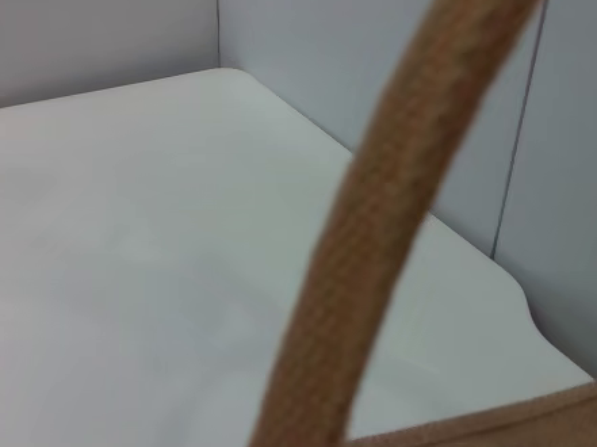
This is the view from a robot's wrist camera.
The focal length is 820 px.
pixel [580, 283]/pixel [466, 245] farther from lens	pixel [466, 245]
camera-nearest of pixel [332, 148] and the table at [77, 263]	the table at [77, 263]
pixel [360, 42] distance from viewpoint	0.607 m
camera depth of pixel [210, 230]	0.551 m
